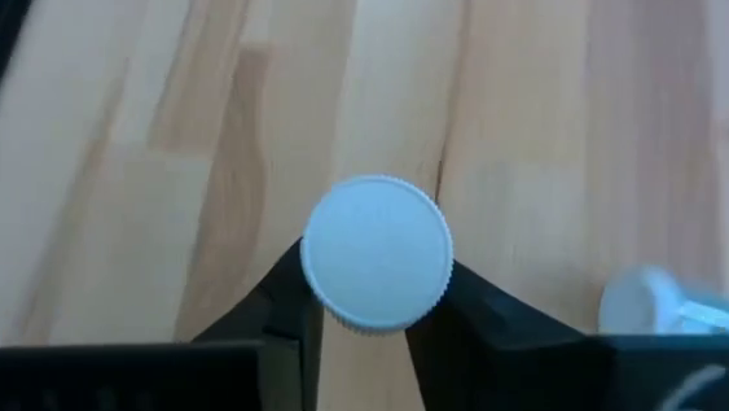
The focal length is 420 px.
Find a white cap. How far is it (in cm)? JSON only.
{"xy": [376, 246], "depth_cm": 6.8}
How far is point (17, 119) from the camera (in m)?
0.166
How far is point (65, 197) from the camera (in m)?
0.156
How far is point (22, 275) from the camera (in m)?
0.149
